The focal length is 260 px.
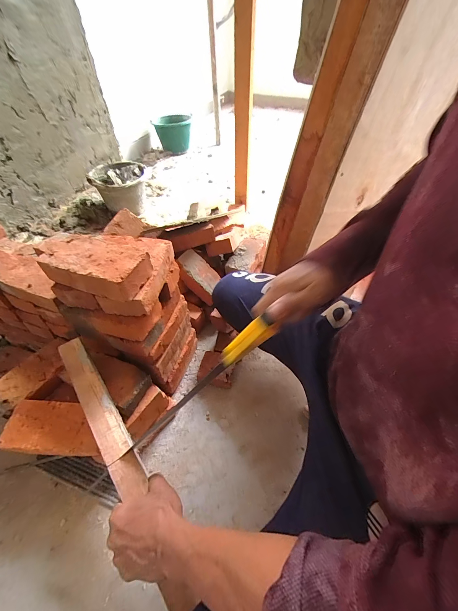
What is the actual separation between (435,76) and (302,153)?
250 millimetres

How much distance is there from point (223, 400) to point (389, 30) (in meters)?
0.73

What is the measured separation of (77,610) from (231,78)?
3031 mm

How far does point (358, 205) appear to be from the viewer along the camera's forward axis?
0.58 metres

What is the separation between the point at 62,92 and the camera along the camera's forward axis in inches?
38.15

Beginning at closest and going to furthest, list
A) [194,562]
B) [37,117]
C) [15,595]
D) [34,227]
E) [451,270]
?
[451,270]
[194,562]
[15,595]
[37,117]
[34,227]

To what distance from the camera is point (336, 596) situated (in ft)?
0.55

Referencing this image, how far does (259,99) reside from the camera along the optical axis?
6.691ft

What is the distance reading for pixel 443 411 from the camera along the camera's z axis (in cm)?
16.4

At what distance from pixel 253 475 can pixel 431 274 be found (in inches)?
21.00

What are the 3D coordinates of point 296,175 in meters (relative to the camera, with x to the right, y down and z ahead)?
(0.146, -0.280, 0.571)

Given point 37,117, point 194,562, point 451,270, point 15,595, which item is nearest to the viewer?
point 451,270

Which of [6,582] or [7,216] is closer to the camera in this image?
[6,582]

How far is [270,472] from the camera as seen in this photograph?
55.7 cm

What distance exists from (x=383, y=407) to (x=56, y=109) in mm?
1360

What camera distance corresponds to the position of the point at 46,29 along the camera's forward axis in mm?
808

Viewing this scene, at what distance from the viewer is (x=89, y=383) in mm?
433

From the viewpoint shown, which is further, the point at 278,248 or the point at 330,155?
the point at 278,248

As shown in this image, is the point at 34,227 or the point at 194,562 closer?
the point at 194,562

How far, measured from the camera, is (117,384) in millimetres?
496

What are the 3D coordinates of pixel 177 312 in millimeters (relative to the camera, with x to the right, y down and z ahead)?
(-109, 16, 555)

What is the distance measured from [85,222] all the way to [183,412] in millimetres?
887

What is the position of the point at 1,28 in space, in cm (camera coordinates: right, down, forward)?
(-63.7, -77.8, 74.2)
